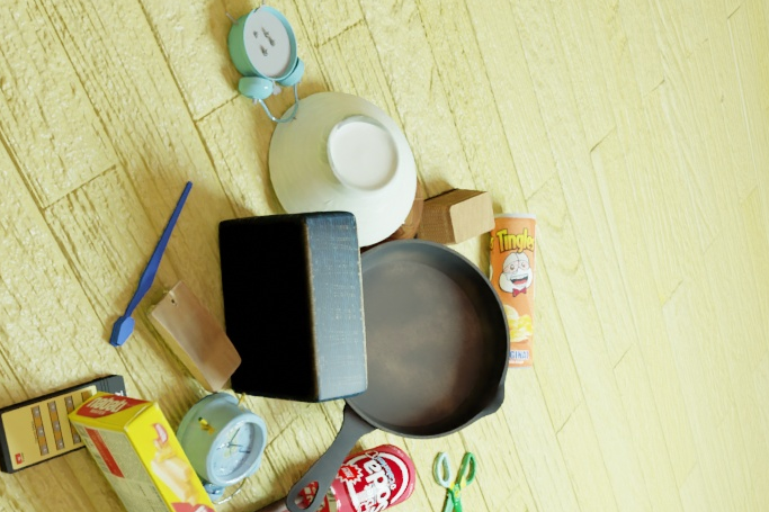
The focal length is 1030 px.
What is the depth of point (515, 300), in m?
1.400
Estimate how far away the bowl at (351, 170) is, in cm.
112.4
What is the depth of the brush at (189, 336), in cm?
102.7
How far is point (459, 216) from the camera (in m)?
1.292
